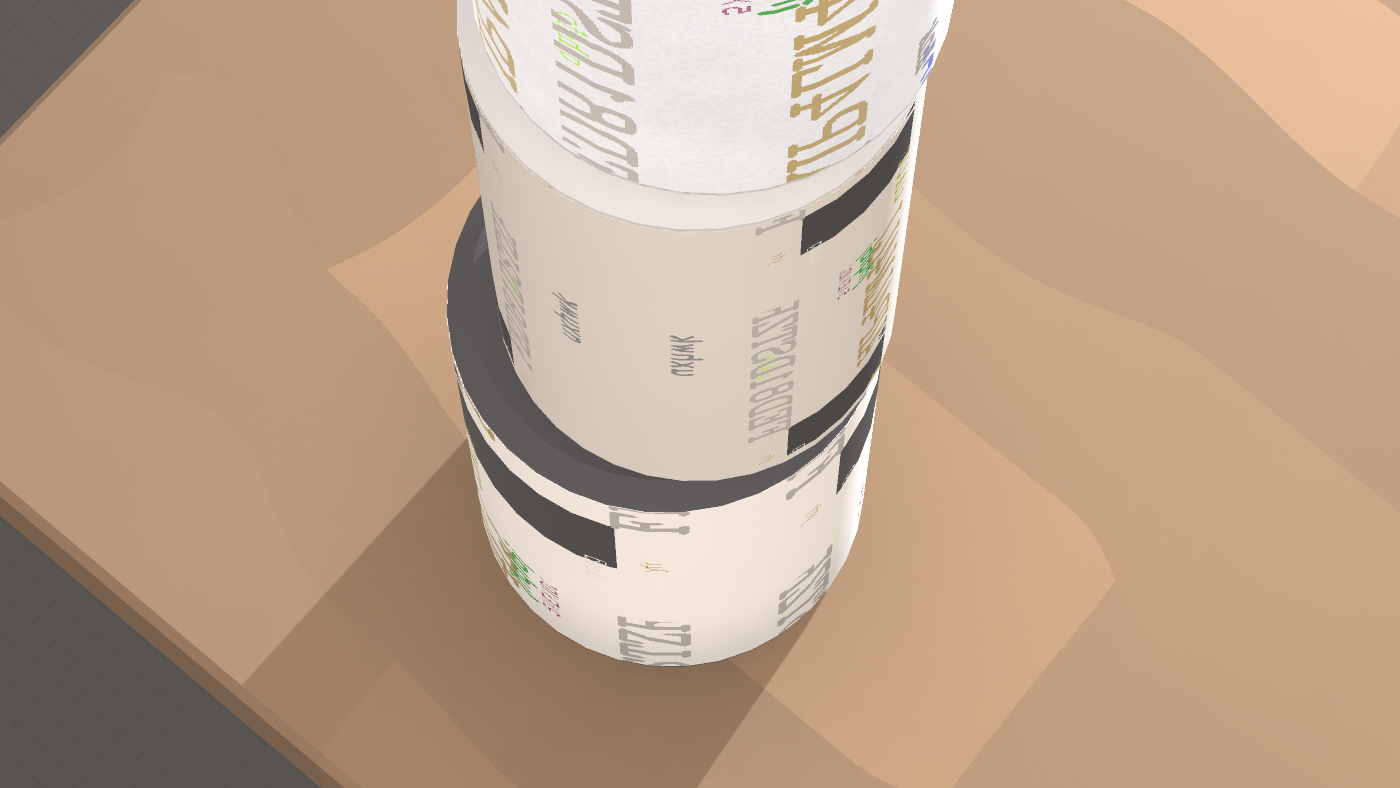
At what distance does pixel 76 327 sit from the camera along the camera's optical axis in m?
0.762

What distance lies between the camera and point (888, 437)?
2.475 ft

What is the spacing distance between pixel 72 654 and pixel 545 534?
3.339 ft

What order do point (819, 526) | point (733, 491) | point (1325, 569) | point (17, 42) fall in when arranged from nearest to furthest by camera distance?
point (733, 491) → point (819, 526) → point (1325, 569) → point (17, 42)

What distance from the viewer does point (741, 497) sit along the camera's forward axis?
0.640 meters

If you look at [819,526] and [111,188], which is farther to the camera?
[111,188]

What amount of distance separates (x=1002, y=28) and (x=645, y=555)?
171 mm

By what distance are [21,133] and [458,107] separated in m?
0.087

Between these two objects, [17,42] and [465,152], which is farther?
[17,42]

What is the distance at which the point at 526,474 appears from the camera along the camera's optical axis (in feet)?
2.126

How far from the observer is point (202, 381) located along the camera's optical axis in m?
0.758

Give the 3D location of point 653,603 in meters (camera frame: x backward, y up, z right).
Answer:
(-0.693, -0.037, -0.008)

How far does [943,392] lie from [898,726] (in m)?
0.068

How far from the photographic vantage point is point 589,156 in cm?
51.6

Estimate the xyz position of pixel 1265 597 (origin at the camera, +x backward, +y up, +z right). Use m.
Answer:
(-0.744, -0.039, 0.109)

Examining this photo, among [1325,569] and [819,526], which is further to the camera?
[1325,569]

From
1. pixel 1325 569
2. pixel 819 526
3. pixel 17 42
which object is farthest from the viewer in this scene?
pixel 17 42

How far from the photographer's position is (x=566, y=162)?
524 millimetres

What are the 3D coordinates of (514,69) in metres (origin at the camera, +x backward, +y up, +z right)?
(-0.509, 0.043, -0.024)

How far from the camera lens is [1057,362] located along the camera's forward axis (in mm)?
759

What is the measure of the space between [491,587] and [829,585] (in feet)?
0.214

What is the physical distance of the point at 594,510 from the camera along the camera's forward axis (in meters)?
0.646

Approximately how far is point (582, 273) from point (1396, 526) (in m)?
0.252
